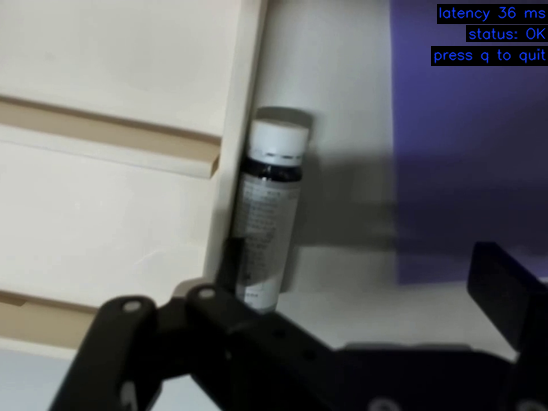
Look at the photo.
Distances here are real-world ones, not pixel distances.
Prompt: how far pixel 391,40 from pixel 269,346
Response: about 121 mm

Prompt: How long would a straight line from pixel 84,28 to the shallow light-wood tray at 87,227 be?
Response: about 79 mm

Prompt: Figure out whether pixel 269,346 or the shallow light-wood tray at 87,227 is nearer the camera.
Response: pixel 269,346

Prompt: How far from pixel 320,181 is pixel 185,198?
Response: about 56 mm

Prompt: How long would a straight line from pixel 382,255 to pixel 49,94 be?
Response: about 149 mm

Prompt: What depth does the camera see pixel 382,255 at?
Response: about 179 mm

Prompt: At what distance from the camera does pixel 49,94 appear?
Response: about 166 mm

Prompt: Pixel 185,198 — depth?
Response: about 174 mm

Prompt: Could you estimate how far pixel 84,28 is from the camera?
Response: about 158 mm

